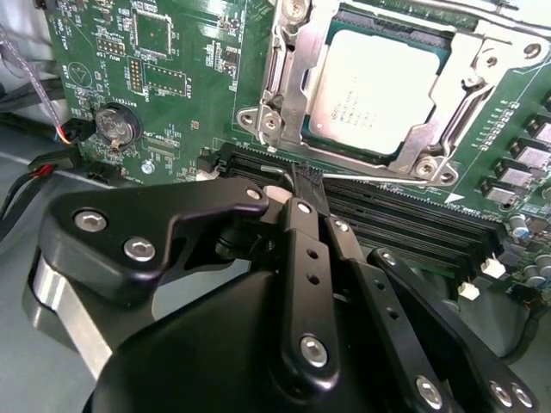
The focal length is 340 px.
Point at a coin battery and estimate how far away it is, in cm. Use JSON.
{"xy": [117, 125], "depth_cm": 17.0}
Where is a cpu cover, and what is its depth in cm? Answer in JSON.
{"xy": [288, 82], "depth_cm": 13.5}
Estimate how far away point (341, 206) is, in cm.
17.5
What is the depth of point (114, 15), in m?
0.141
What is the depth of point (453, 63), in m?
0.117
